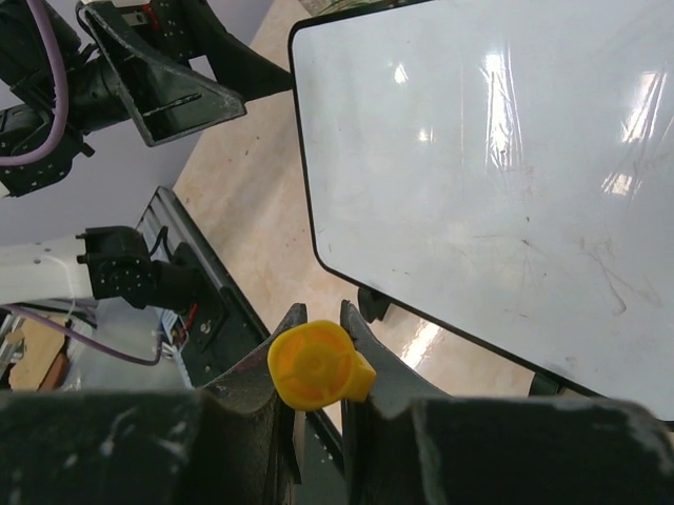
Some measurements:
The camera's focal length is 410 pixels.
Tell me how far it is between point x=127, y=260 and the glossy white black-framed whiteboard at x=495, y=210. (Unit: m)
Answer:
roughly 0.413 meters
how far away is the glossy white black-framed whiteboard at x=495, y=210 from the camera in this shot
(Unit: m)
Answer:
roughly 0.233 meters
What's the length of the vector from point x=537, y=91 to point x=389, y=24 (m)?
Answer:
roughly 0.101 meters
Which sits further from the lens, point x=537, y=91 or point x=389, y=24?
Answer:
point x=389, y=24
